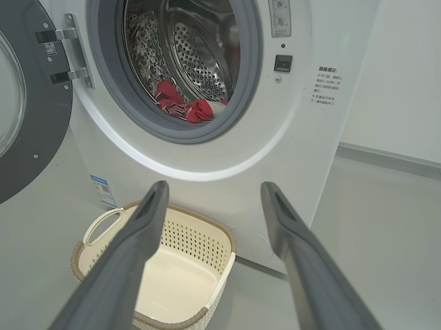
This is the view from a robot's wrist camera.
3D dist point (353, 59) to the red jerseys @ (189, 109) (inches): 13.1
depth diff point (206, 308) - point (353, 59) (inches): 2.9
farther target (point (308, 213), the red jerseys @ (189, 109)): red jerseys @ (189, 109)
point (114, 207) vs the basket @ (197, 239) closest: basket @ (197, 239)
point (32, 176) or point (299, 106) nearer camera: point (299, 106)
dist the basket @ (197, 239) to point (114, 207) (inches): 11.5
